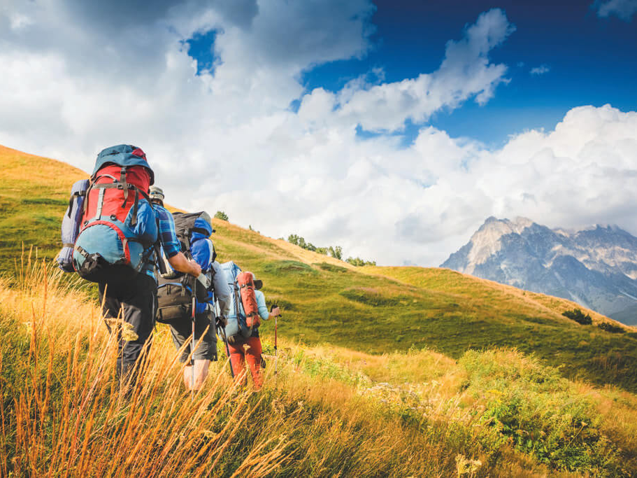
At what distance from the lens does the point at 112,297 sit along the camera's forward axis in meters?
2.76

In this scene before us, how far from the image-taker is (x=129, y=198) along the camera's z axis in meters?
2.58

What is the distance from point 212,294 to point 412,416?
2.90 meters

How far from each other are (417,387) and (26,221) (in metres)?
22.9

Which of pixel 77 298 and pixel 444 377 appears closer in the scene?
pixel 77 298

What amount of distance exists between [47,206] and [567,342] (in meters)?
32.3

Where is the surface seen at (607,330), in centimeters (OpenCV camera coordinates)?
(1979, 630, 2371)

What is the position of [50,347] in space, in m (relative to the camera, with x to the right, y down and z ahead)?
(-0.84, 0.34, 1.01)

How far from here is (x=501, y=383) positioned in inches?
329

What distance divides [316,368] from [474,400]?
410 centimetres

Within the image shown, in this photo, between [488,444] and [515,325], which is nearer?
[488,444]

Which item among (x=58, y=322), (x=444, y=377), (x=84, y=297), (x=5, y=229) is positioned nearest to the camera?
(x=58, y=322)

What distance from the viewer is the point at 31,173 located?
110 feet

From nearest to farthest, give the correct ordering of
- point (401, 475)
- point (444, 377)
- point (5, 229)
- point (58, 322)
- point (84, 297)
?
point (401, 475)
point (58, 322)
point (84, 297)
point (444, 377)
point (5, 229)

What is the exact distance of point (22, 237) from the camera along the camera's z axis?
16.5 meters

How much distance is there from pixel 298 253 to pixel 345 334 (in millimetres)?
30527

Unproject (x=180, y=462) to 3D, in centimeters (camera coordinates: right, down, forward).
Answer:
(-70, 113, 166)

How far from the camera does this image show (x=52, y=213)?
70.6 feet

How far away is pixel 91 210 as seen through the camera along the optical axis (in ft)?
8.22

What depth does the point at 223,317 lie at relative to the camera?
4472 mm

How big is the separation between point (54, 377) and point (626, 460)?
845 cm

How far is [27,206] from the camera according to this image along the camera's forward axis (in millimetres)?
22177
